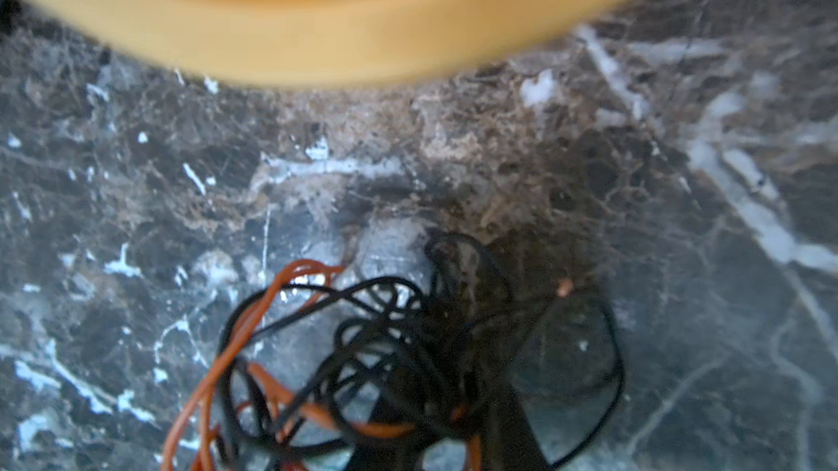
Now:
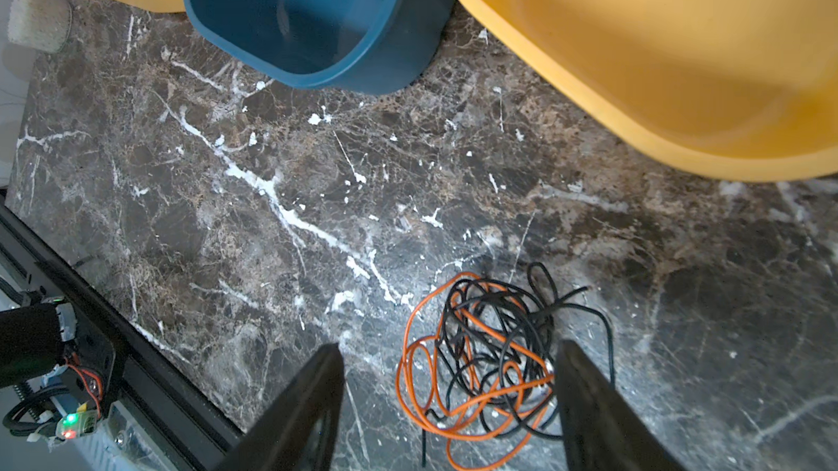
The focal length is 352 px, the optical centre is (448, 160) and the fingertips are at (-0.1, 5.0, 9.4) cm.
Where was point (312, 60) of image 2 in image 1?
out of view
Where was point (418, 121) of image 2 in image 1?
[43, 100]
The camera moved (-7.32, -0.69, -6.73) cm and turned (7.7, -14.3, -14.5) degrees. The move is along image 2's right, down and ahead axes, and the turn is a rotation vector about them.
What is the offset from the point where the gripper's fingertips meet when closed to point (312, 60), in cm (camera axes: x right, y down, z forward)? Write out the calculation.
In image 1: out of view, so can't triangulate
Depth: about 23.6 cm
Right of the camera: about -9.2 cm
Down from the camera: about -6.2 cm
Offset = (right, down, depth) - fingertips = (-9.2, -6.2, 23.6) - (-0.1, 5.0, 9.4) = (-9.1, -11.2, 14.2) cm
Would the fingertips close on that exact spot? no
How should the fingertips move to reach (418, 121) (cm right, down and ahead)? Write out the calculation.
In image 1: (43, 100)
Lens distortion: small
With the camera's turn undone = (43, 100) rotated by (-7.7, 14.3, 14.5) degrees = (226, 87)
Disparity in x = 226 - 418 = -192 px
Pixels from centre = 226 - 448 = -222 px
Depth = (focal length * move right - pixels from centre * move ahead) / disparity = (352 * (-7.32) - (-222) * (-6.73)) / (-192) = (-2576.64 - 1494.06) / (-192) = -4070.7 / (-192) = 21.2 cm
Right of the camera = (x - centre x) * depth / focal length = (418 - 448) * 21.2 / 352 = -1.8 cm
Down from the camera = (y - centre y) * depth / focal length = (121 - 160) * 21.2 / 352 = -2.3 cm
Offset = (right, down, depth) - fingertips = (-1.8, -2.3, 21.2) - (-0.1, 5.0, 9.4) = (-1.7, -7.3, 11.8) cm
Would the fingertips close on that exact spot? no
